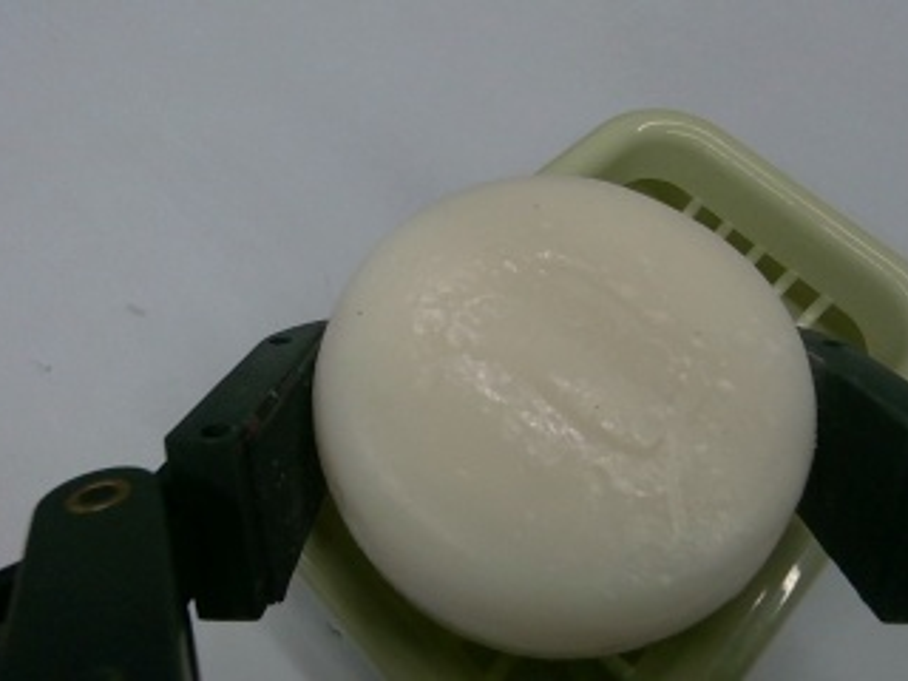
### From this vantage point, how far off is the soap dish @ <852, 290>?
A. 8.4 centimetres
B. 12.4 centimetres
B. 12.4 centimetres

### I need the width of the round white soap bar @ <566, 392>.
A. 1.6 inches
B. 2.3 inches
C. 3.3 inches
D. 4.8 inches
B. 2.3 inches

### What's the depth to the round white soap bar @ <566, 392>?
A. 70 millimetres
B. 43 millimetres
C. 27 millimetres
A. 70 millimetres

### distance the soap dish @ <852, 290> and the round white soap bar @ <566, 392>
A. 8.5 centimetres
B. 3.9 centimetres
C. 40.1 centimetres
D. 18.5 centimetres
A. 8.5 centimetres

